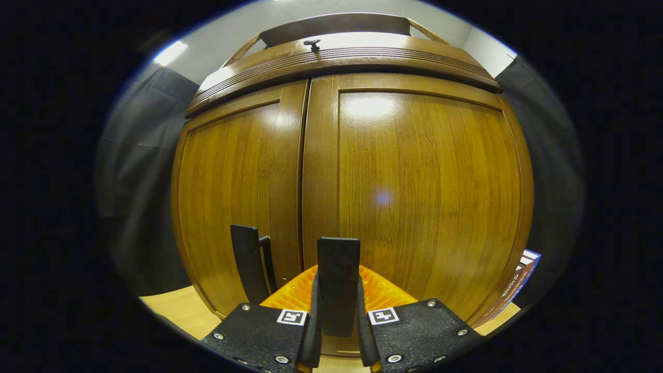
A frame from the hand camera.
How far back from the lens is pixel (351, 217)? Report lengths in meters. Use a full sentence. Seen from the camera, pixel (351, 217) lies at a depth of 0.148 meters.
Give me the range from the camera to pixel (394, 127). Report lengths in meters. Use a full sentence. The distance from the camera to pixel (394, 127) is 0.143 meters.
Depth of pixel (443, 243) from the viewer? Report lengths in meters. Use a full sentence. The camera's distance to pixel (443, 243) comes out to 0.127 meters.
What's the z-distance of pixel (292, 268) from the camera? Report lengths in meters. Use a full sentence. The distance between the lens and pixel (292, 268) is 0.153 meters.
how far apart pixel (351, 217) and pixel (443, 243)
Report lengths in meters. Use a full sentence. The straight-line distance between pixel (351, 217) and pixel (443, 243) is 0.097 meters.
